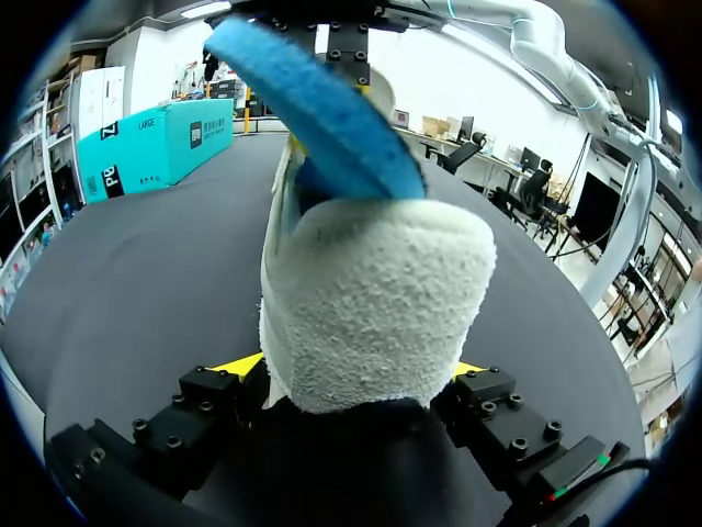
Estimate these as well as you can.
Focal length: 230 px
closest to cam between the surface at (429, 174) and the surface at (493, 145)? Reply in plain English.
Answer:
The surface at (429, 174) is nearer the lens.
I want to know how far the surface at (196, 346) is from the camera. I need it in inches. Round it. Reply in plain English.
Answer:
5 in from the camera.
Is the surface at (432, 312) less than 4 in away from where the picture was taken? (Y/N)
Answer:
Y
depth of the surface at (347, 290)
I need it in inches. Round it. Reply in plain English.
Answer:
The depth is 2 in.
